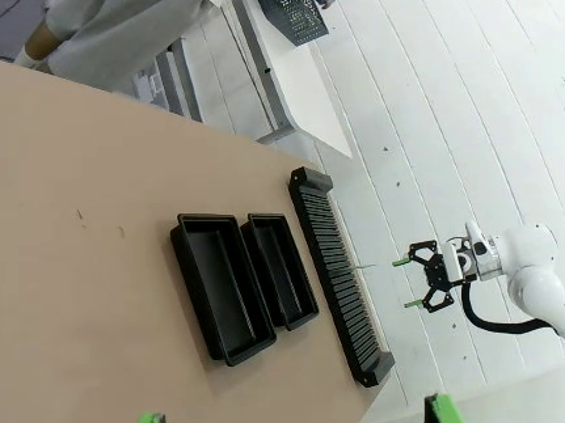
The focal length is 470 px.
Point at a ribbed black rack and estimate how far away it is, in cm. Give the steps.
Pixel: (371, 363)
Edges: (303, 168), (378, 382)
Size in the image = sqrt((378 - 303)**2 + (382 - 168)**2) = 227 px
Real size ~ 47.6 cm
Depth = focal length * real size / size in the image = 470 * 47.6 / 227 = 98.6 cm
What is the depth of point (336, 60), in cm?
218.9
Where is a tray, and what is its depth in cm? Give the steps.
Pixel: (220, 280)
Edges: (197, 214), (247, 358)
Size in the image = sqrt((247 - 197)**2 + (358 - 214)**2) = 152 px
Real size ~ 19.0 cm
Depth = focal length * real size / size in the image = 470 * 19.0 / 152 = 58.8 cm
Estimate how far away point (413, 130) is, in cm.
209.1
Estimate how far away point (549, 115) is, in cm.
186.2
